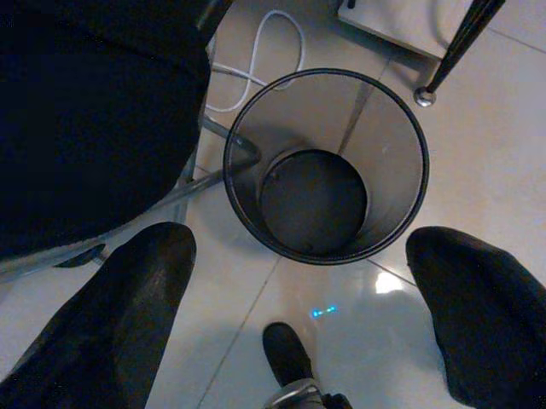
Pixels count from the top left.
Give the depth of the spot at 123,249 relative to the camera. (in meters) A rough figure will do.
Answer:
0.08
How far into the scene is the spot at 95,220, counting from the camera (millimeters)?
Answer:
205
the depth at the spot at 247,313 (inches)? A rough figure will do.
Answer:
26
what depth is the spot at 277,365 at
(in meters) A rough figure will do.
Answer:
0.62
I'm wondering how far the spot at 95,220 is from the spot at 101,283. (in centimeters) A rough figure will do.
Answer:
15
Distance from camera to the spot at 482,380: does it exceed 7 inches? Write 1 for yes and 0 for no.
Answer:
0
